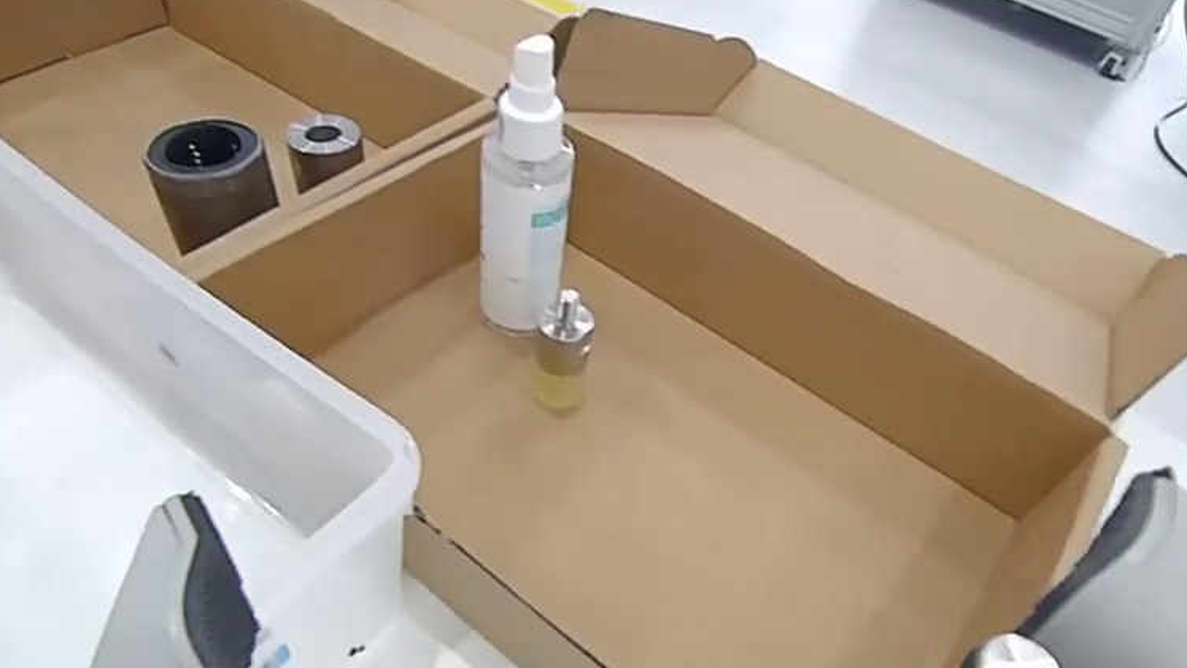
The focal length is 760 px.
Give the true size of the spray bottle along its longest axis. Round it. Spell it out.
Fourteen centimetres
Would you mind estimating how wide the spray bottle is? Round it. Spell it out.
Four centimetres
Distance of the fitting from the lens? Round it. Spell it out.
Thirty-four centimetres
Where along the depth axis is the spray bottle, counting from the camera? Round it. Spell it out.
Thirty-two centimetres
